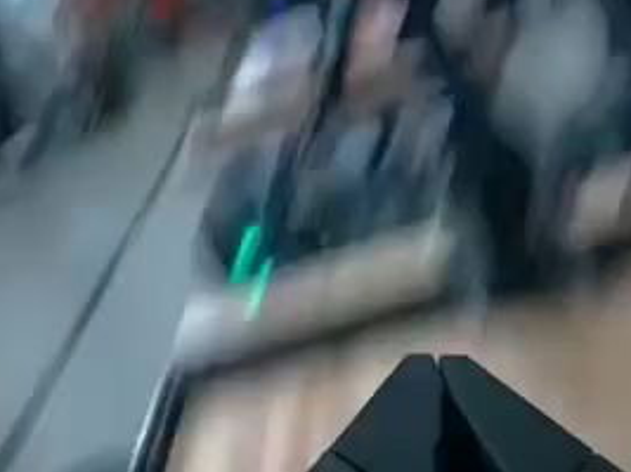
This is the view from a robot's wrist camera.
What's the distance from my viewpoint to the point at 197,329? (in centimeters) approx. 89.4 cm
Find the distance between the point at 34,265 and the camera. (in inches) approx. 160.7 in
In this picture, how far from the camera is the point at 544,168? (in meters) approx. 0.703 m
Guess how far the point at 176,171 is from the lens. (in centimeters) approx. 467.6 cm
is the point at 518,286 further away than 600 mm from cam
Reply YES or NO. YES
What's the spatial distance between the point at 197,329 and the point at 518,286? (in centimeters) approx. 37.6 cm
